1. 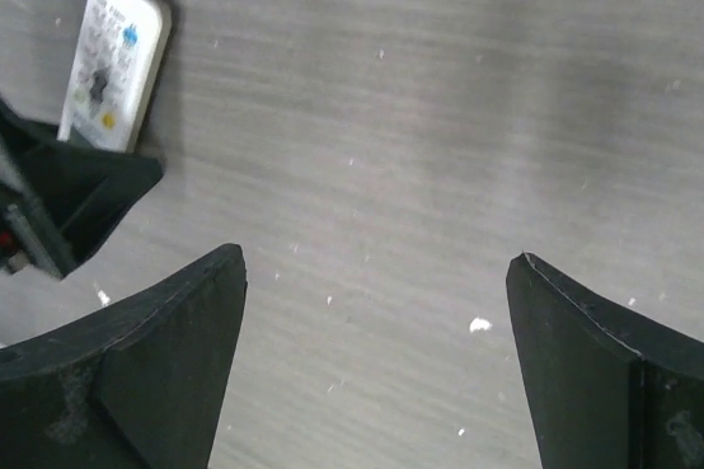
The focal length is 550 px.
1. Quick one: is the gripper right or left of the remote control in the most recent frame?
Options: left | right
right
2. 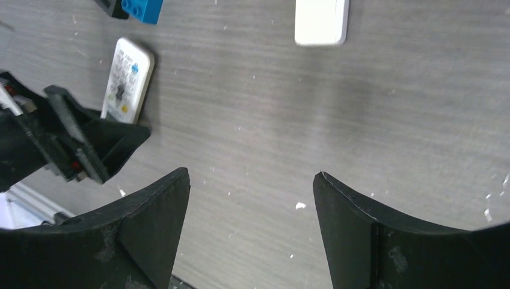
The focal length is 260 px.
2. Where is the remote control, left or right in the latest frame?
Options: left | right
left
